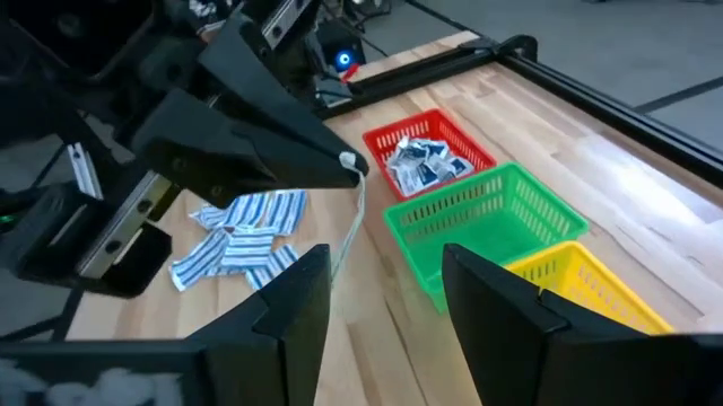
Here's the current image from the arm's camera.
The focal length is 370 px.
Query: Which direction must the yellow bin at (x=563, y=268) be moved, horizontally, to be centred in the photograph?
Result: Left.
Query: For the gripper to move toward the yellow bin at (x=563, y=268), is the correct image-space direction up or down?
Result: Down.
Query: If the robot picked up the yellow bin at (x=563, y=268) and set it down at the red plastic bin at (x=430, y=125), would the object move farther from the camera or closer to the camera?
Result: Farther.
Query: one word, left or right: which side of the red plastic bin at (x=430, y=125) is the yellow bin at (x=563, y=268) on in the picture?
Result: Right.
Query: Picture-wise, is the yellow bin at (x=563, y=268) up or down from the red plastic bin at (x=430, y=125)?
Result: Down.
